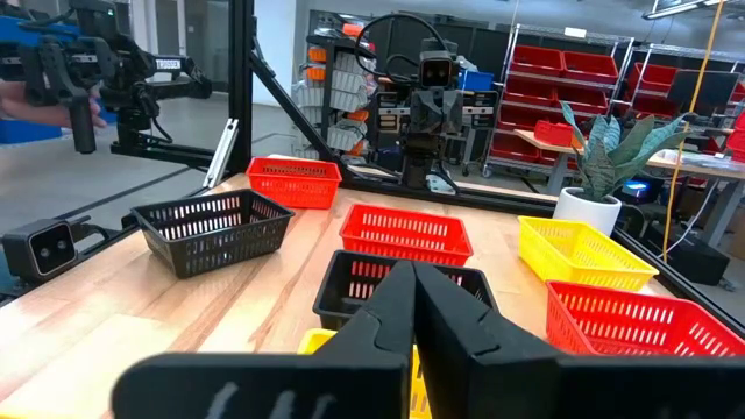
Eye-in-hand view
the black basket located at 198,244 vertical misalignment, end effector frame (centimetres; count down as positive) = 11
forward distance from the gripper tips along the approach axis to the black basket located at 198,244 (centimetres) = 26
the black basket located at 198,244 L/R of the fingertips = left
